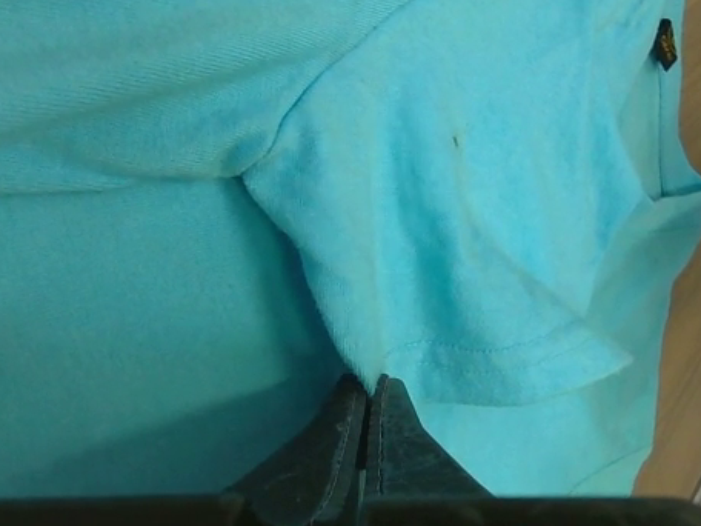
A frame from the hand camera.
Query: does the small black label fall within 30 cm of gripper tips
True or false?
Result: true
